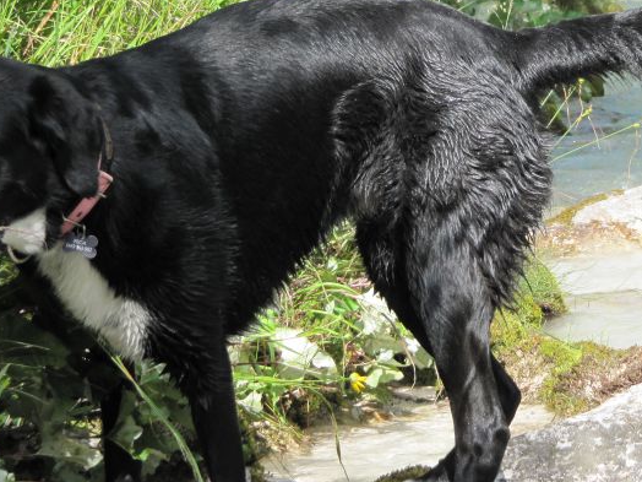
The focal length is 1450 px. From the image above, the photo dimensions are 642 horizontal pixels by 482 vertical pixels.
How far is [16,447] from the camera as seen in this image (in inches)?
140

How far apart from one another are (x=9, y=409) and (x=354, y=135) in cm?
116

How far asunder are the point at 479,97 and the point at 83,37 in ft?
4.31

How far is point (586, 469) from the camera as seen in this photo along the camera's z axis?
3.78 metres

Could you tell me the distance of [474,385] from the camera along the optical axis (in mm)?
3852

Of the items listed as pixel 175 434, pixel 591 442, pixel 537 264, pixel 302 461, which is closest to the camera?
pixel 175 434

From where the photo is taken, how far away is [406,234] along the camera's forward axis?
12.9 feet

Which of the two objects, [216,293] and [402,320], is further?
[402,320]

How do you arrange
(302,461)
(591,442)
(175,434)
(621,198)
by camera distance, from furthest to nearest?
1. (621,198)
2. (302,461)
3. (591,442)
4. (175,434)

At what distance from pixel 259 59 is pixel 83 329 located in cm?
84

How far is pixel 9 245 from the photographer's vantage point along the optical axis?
3.27 m

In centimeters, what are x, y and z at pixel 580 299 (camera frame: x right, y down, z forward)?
(115, 26, 644)

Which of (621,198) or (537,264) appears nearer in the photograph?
(537,264)

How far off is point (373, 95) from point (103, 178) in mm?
924

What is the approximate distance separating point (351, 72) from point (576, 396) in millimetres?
1705

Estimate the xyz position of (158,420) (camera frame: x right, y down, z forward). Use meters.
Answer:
(-0.42, 0.46, 3.77)

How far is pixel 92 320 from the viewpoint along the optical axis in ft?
11.2

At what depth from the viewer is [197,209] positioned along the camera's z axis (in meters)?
3.46

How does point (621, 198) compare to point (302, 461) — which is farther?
point (621, 198)

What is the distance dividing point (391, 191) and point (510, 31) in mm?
627

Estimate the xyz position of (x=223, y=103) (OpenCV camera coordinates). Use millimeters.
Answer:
(-246, -347, 3666)

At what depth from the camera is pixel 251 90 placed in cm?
373

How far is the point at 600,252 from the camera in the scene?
24.3ft
